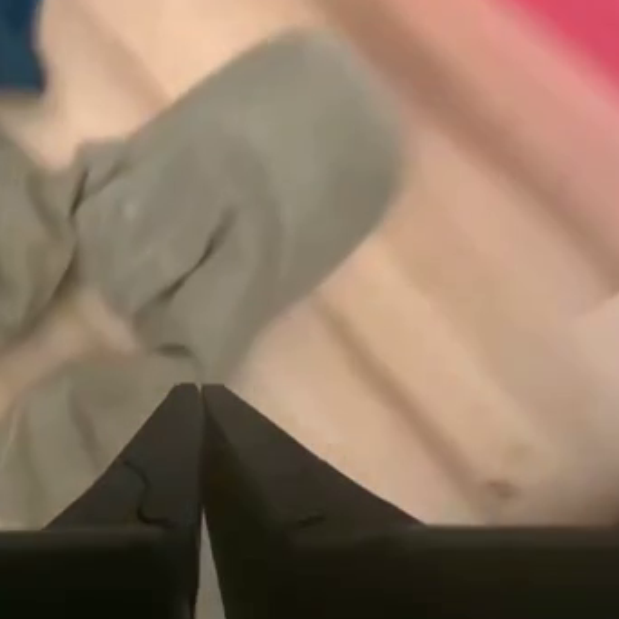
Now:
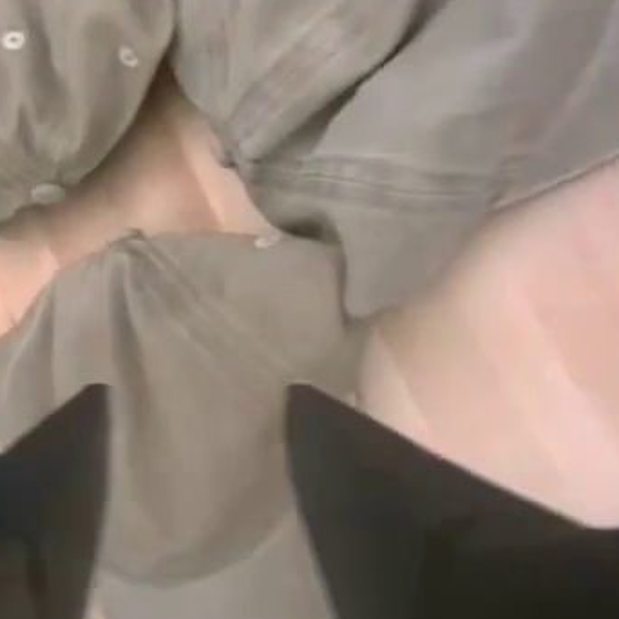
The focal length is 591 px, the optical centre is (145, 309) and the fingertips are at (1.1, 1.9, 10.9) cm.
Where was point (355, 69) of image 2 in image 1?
[183, 271]
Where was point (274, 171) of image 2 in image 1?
[146, 319]
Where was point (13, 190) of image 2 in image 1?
out of view
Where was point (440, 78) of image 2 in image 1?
[224, 280]
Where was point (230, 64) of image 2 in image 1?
[115, 264]
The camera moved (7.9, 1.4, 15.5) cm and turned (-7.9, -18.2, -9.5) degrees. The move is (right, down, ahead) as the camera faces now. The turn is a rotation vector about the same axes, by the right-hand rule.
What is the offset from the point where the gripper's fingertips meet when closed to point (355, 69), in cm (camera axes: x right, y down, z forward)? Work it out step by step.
Match in image 1: (183, 271)
Lens distortion: small
With the camera's turn undone = (183, 271) rotated by (7.9, 18.2, 9.5) degrees = (398, 206)
Parallax in y = 206 - 69 = 137 px
Pixels from centre = 206 - 309 = -103 px
Depth = (focal length * move down - pixels from centre * move ahead) / parallax = (591 * 1.4 - (-103) * 15.5) / 137 = (827.4 - (-1596.5)) / 137 = 2423.9 / 137 = 17.7 cm
Right of the camera = (x - centre x) * depth / focal length = (355 - 145) * 17.7 / 591 = 6.3 cm
Down from the camera = (y - centre y) * depth / focal length = (69 - 309) * 17.7 / 591 = -7.2 cm
Offset = (right, down, depth) - fingertips = (6.3, -7.2, 17.7) - (1.1, 1.9, 10.9) = (5.2, -9.1, 6.8) cm
Between the fingers? no
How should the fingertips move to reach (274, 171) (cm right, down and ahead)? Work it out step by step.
Match in image 1: (146, 319)
Lens distortion: small
With the camera's turn undone = (146, 319) rotated by (7.9, 18.2, 9.5) degrees = (346, 252)
Parallax in y = 252 - 171 = 81 px
Pixels from centre = 252 - 309 = -57 px
Depth = (focal length * move down - pixels from centre * move ahead) / parallax = (591 * 1.4 - (-57) * 15.5) / 81 = (827.4 - (-883.5)) / 81 = 1710.9 / 81 = 21.1 cm
Right of the camera = (x - centre x) * depth / focal length = (274 - 145) * 21.1 / 591 = 4.6 cm
Down from the camera = (y - centre y) * depth / focal length = (171 - 309) * 21.1 / 591 = -4.9 cm
Offset = (right, down, depth) - fingertips = (4.6, -4.9, 21.1) - (1.1, 1.9, 10.9) = (3.5, -6.8, 10.2) cm
Between the fingers? no
